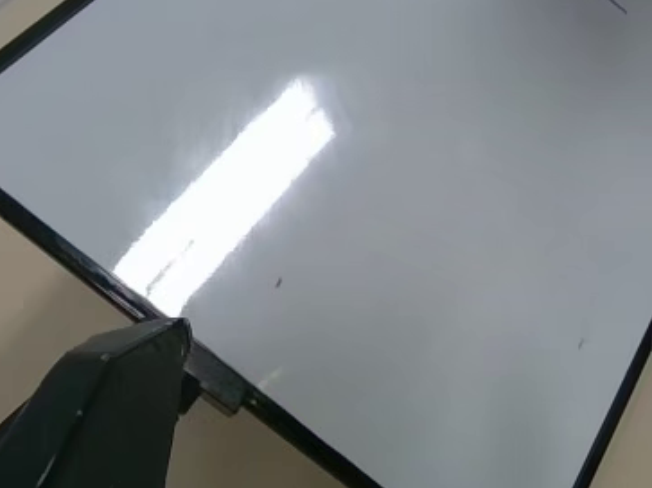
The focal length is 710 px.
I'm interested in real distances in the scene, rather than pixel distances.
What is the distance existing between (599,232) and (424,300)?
7.1 centimetres

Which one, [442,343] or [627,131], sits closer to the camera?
[442,343]

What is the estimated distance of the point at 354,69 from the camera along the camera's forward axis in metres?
0.226

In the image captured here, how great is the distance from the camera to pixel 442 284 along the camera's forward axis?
211 mm

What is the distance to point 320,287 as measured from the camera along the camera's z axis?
0.653 ft

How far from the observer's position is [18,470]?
0.062 metres

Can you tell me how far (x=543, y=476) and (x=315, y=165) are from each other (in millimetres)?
113

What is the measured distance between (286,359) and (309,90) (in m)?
0.083

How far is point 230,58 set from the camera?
0.703 ft

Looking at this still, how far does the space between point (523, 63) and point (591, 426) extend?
4.97 inches

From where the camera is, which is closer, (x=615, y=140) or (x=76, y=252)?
(x=76, y=252)

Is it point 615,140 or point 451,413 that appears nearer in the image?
point 451,413

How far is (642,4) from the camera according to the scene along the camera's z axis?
0.279 metres

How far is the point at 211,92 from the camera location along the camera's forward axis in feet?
0.683

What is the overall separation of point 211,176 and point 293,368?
0.058 metres

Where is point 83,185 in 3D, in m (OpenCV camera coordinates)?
(-0.063, -0.015, 0.189)

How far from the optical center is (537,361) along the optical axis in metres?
0.212

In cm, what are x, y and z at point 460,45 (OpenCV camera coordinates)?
(4.6, -6.8, 24.3)

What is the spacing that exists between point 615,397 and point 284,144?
5.04 inches

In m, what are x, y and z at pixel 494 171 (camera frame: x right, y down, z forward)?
(0.055, -0.024, 0.230)

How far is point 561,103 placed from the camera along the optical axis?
24.8 cm
